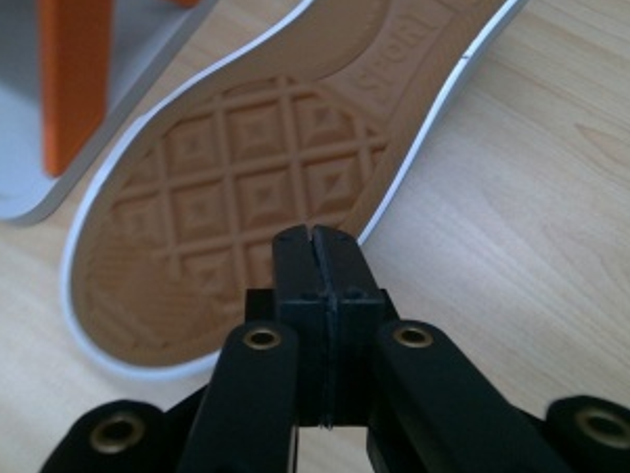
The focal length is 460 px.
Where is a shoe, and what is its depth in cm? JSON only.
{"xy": [275, 147], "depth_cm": 15.9}
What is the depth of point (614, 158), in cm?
21.6
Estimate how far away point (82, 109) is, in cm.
19.6
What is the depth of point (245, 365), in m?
0.067
